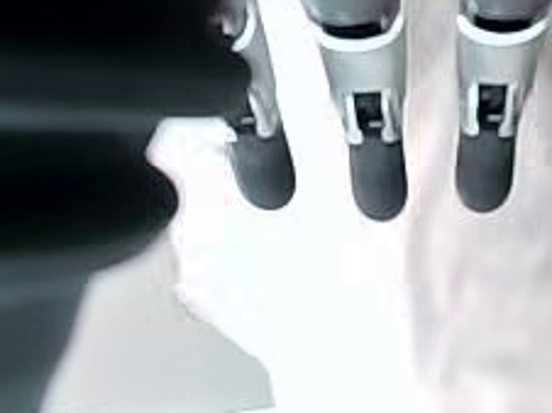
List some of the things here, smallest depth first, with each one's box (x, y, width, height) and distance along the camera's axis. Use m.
1. black plastic part: [230, 130, 68, 80]; 0.156 m
2. black plastic part: [454, 132, 61, 81]; 0.167 m
3. black plastic part: [349, 139, 59, 83]; 0.169 m

